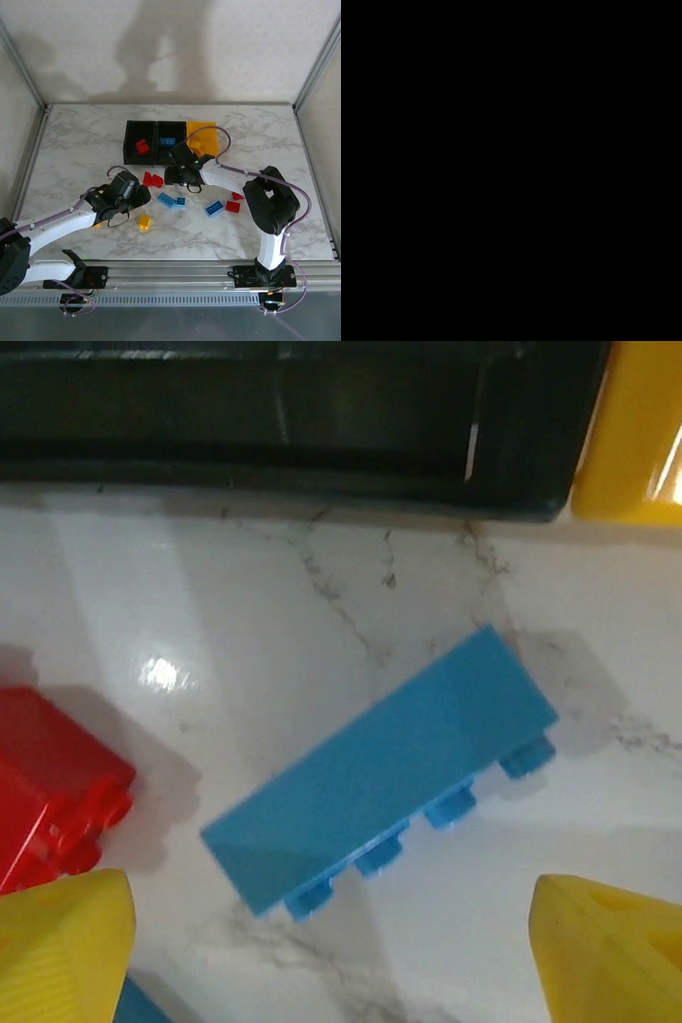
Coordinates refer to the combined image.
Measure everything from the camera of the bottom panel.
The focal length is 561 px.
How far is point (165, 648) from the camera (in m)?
0.14
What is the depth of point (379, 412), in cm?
8.4
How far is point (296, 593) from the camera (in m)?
0.13
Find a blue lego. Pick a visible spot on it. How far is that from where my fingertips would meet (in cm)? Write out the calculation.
Where the fingertips would meet: at (332, 902), depth ~ 9.3 cm
Blue lego: at (387, 769), depth ~ 9.3 cm
Ahead = object depth - fingertip depth = 9.3 - 9.3 = 0.0 cm
Right of the fingertips ~ 0.9 cm
Down from the fingertips ~ -2.2 cm
Total distance = sqrt(ahead**2 + right**2 + down**2) = sqrt(0.0**2 + 0.9**2 + (-2.2)**2) = 2.4 cm
